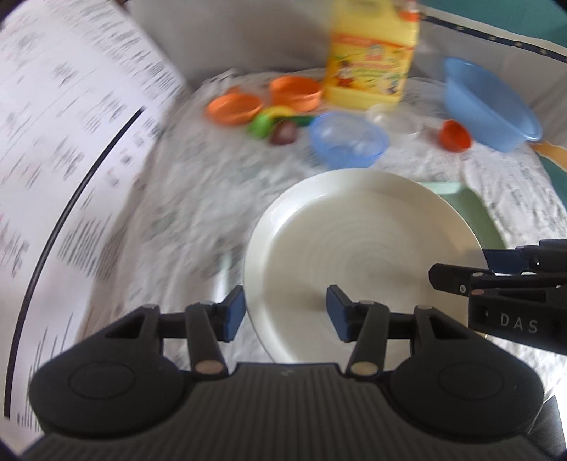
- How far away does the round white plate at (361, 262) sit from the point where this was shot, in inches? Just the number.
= 7.0
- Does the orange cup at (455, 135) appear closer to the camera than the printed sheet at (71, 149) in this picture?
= No.
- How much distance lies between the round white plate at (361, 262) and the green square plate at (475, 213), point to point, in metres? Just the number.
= 0.268
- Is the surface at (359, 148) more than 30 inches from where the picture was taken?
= No.
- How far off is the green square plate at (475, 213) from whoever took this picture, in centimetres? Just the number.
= 31.5
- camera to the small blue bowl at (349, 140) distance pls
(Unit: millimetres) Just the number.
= 388
